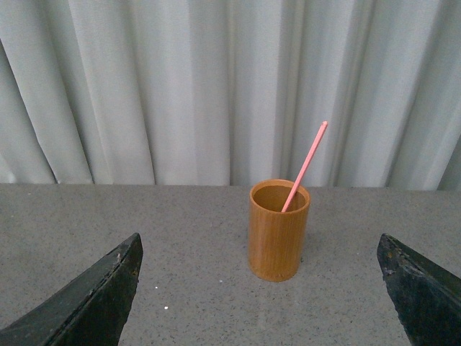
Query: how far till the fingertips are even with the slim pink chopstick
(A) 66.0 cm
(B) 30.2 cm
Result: B
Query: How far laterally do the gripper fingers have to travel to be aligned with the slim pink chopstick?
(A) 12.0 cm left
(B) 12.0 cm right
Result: B
